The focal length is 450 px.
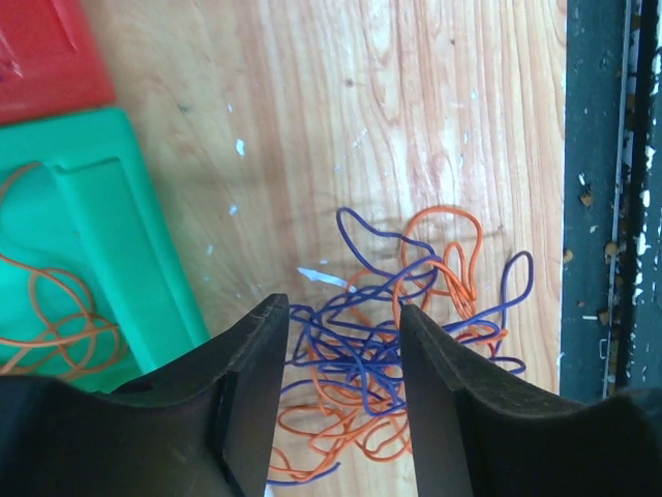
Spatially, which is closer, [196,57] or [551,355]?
[196,57]

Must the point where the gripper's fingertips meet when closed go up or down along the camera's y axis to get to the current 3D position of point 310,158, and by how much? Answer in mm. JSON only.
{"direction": "up", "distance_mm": 57}

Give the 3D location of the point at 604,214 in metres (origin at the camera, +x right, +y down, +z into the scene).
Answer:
(0.139, -0.017, 0.221)

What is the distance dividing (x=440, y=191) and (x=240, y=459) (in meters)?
0.146

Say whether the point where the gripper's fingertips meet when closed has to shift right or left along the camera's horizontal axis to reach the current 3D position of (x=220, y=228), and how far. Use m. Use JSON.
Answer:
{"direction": "left", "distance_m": 0.051}

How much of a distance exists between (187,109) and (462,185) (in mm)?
119

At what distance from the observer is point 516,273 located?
8.28 inches

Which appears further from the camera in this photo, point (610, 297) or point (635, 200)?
point (610, 297)

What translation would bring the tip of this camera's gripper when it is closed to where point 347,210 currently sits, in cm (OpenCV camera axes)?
(0.3, -3.6, 4.6)

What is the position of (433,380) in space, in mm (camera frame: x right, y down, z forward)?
(19, 25, 83)

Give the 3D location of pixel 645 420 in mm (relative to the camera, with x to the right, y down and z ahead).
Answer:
(24, 13, 32)

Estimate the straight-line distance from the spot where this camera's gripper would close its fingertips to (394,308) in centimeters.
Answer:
6.7

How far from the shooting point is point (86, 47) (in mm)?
139

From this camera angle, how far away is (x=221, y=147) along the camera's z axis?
18.3cm

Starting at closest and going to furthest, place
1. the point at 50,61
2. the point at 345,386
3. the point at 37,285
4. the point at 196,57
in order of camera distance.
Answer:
the point at 50,61
the point at 196,57
the point at 37,285
the point at 345,386

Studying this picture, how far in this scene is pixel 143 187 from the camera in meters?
0.157

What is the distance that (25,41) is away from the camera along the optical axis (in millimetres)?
127

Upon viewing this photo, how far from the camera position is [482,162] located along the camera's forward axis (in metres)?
0.191

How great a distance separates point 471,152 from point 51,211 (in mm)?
176

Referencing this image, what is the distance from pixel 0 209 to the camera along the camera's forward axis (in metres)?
0.183

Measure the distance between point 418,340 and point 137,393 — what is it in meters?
0.062

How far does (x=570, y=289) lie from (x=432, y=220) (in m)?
0.099

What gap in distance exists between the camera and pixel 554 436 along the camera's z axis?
4.1 cm

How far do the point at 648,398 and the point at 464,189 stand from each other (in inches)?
6.66

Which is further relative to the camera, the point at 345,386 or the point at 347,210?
the point at 345,386

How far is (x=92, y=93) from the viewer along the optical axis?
141 mm

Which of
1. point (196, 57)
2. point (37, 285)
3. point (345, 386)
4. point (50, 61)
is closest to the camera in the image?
point (50, 61)
